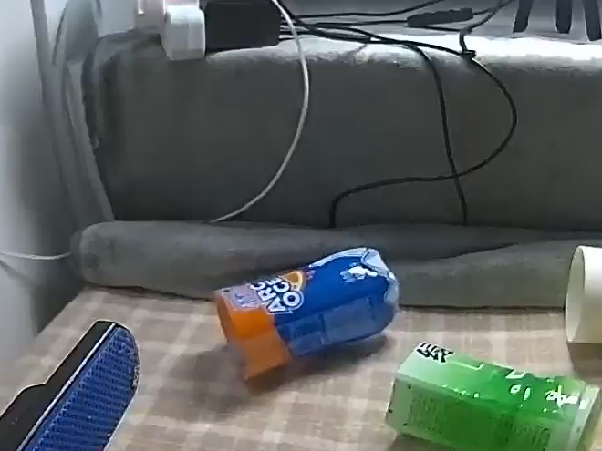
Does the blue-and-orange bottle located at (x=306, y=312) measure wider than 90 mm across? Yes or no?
No.

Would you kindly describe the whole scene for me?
Several items, including some colourful packaging, lie on a checked cloth surface. Behind them is a grey padded, fabric-covered form with black and white cables draped over it. Part of a pale, rounded object shows at the right edge.

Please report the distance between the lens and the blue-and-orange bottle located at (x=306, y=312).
The blue-and-orange bottle located at (x=306, y=312) has a depth from the camera of 360 mm.

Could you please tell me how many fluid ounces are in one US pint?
16 US fluid ounces

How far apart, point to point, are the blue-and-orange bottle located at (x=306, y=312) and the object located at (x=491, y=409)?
The blue-and-orange bottle located at (x=306, y=312) and the object located at (x=491, y=409) are 140 mm apart.

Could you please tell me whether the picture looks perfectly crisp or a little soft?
A little soft

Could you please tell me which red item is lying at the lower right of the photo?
The item lying at the lower right is actually green, not red.

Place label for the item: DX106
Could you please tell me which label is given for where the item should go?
DX106

